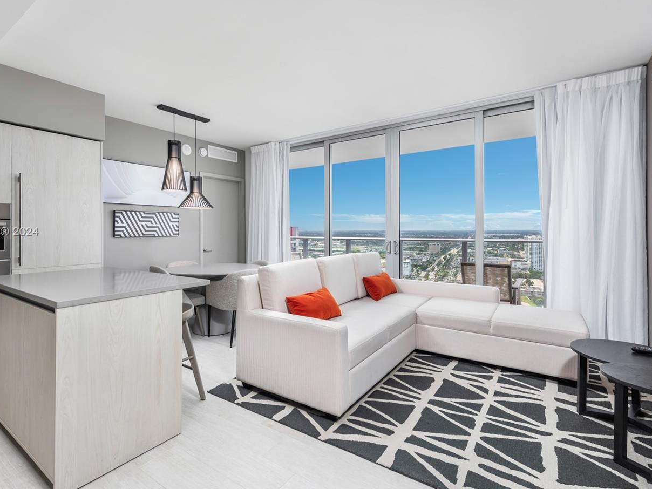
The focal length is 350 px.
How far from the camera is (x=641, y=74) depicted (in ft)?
10.9

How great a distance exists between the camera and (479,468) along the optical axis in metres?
1.91

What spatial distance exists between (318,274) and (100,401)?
2041 millimetres

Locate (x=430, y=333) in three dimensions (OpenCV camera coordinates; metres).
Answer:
(0.99, 0.86, 3.51)

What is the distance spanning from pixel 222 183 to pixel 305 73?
128 inches

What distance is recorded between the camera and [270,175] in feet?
19.2

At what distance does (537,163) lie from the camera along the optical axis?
3.93 m

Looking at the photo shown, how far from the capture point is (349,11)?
7.61ft

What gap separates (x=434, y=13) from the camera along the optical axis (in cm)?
239

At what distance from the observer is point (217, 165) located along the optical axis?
5.81 meters

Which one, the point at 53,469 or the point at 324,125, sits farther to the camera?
the point at 324,125

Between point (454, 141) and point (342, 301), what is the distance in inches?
118

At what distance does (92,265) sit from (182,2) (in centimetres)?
273

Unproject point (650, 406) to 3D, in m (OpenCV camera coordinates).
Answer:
(2.21, 1.10, 2.62)

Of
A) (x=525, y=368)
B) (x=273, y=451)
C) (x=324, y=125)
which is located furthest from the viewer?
(x=324, y=125)

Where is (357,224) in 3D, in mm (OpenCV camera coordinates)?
(471, -327, 5648)

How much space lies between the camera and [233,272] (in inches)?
146

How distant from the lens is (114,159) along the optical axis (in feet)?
14.2

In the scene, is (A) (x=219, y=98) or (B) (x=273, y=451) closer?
(B) (x=273, y=451)

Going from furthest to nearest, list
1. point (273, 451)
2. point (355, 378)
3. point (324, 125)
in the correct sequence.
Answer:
point (324, 125), point (355, 378), point (273, 451)

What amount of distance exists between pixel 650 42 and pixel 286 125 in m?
3.76

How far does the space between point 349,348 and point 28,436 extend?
72.3 inches
